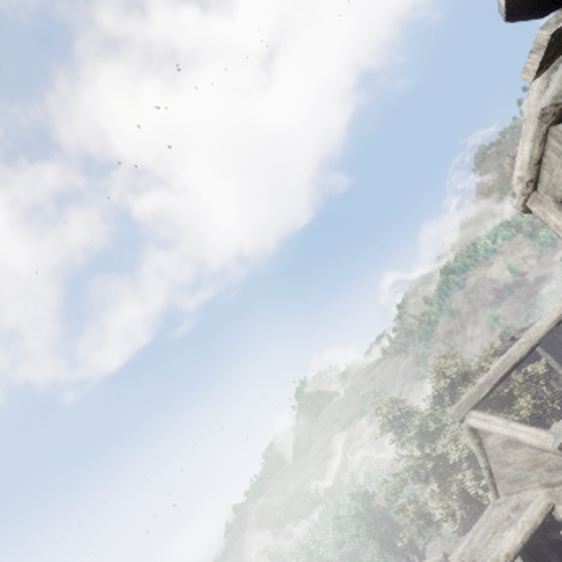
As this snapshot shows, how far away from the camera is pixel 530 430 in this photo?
1209cm

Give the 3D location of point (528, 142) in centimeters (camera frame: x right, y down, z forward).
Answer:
(305, -170, 661)

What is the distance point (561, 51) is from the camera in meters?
4.68

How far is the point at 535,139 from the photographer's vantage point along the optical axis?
6.48 meters

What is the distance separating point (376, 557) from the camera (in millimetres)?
44449

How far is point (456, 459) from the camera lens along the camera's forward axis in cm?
2316

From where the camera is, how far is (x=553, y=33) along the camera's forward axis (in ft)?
13.9

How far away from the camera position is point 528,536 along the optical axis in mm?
12824

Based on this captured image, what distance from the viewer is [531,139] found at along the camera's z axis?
6.53 metres

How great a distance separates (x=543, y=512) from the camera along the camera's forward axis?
42.8 ft
